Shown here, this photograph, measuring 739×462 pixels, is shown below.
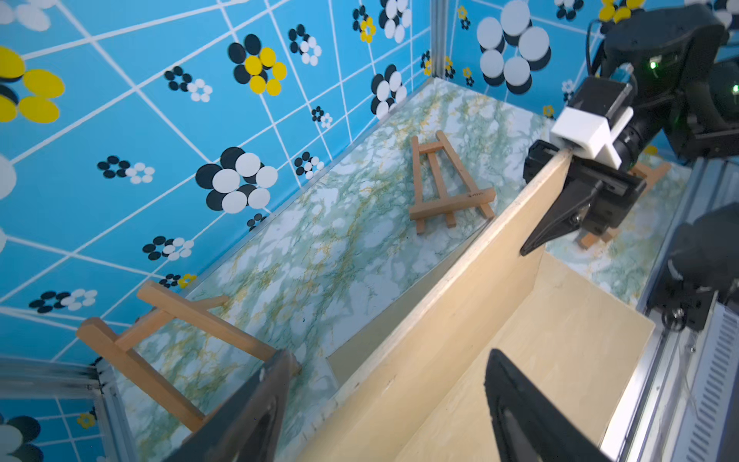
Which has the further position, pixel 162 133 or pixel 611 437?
pixel 162 133

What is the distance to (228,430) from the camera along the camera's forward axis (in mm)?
61

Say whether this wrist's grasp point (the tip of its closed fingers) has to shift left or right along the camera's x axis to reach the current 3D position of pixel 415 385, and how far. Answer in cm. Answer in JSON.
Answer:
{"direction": "right", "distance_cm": 3.3}

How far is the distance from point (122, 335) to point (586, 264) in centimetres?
74.2

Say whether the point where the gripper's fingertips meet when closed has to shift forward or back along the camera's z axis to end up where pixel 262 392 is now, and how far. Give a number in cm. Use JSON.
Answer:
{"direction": "back", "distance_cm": 1.8}

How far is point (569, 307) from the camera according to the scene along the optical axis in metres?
0.463

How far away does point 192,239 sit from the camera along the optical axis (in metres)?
0.589

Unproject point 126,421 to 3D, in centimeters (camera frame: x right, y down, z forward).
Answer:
(-45.7, 34.1, 46.3)

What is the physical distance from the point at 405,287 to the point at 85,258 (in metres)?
0.587

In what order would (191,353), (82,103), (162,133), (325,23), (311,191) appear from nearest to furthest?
(82,103) < (162,133) < (191,353) < (325,23) < (311,191)

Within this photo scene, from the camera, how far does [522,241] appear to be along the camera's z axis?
0.828ft

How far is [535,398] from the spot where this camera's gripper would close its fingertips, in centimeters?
4.9

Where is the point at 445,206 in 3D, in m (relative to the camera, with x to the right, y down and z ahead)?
(0.140, -0.023, 0.567)

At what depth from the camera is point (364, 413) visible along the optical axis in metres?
0.188

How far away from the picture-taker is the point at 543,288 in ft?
1.595

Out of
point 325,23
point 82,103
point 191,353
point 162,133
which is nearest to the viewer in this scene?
point 82,103

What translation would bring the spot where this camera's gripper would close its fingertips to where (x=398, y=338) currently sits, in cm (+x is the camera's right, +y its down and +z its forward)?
(1.1, 2.3, 7.2)

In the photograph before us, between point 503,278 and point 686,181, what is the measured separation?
2.111 feet

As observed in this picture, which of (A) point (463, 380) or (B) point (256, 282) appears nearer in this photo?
(A) point (463, 380)

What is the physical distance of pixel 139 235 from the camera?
1.662 ft

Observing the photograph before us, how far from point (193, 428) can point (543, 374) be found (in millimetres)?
558

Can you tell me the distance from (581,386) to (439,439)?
9.20 inches

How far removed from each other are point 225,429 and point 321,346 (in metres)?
0.469

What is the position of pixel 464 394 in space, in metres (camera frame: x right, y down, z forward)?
(0.132, 0.265, 0.413)

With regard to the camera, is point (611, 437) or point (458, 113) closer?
point (611, 437)

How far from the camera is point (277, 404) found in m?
0.088

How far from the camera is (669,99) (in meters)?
0.234
